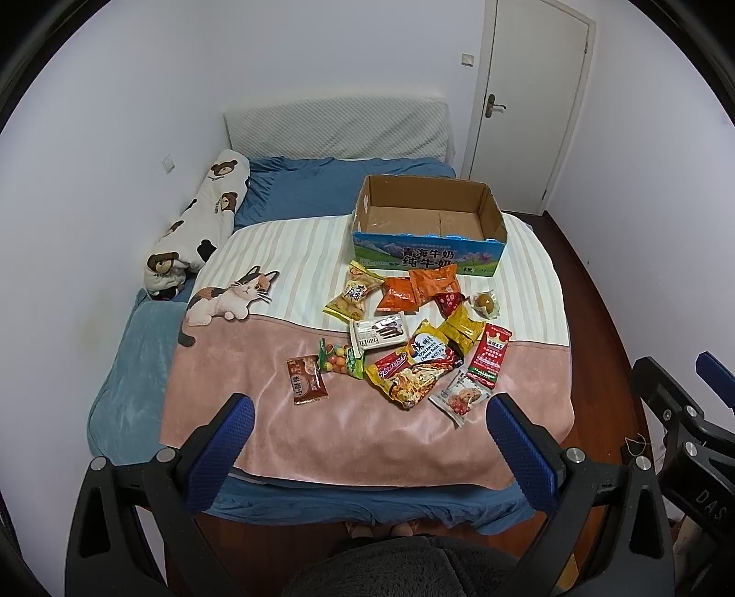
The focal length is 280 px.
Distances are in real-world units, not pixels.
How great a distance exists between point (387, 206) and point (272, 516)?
780 mm

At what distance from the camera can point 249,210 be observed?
119.4 centimetres

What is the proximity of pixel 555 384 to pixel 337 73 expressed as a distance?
5.930 ft

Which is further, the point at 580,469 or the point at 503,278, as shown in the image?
the point at 503,278

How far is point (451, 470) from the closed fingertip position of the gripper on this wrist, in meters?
0.322

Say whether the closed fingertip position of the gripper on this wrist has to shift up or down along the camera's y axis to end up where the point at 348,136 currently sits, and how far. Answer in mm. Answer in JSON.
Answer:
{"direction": "up", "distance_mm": 1127}

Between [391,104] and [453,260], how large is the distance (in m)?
1.486

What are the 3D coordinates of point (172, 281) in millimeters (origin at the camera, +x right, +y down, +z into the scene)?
(-710, -98, 826)

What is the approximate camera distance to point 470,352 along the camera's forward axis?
1.511ft

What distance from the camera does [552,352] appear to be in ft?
1.481

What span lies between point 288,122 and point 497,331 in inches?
65.24

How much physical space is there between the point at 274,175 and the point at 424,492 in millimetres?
1584

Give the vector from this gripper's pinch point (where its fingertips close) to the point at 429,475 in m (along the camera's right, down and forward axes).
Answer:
(0.086, 0.209, 0.224)

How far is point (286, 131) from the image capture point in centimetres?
142.7

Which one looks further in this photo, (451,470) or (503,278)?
(503,278)

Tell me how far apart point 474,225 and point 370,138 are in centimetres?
130.6

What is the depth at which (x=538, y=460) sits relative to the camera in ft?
0.245

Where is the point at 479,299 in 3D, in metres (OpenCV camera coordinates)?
(0.209, -0.019, 0.515)

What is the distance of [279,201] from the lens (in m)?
1.241

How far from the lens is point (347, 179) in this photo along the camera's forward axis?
1.373 meters

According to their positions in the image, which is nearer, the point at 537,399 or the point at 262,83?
the point at 537,399

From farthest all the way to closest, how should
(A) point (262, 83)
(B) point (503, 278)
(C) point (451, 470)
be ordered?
(A) point (262, 83), (B) point (503, 278), (C) point (451, 470)

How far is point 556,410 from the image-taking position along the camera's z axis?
1.277ft

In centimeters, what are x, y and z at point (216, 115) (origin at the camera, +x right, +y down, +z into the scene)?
(-95.1, -119.3, 123.3)

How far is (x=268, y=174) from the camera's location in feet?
4.562

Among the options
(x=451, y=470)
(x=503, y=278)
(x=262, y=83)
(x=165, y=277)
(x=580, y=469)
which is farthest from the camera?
(x=262, y=83)

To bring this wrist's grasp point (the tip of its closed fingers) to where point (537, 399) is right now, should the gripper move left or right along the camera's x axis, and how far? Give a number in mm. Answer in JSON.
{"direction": "right", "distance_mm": 285}
